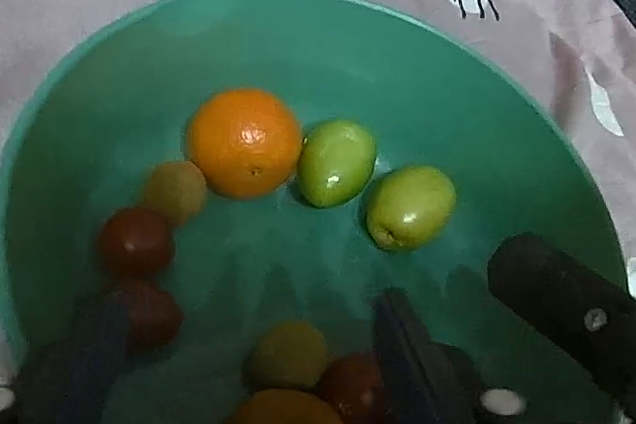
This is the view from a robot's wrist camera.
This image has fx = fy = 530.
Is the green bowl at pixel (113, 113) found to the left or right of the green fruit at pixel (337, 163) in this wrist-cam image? Left.
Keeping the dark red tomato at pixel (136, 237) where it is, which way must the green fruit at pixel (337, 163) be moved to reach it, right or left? Left.
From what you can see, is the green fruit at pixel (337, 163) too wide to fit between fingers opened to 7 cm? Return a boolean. False
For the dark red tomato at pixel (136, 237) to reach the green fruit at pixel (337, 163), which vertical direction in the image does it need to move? Up.
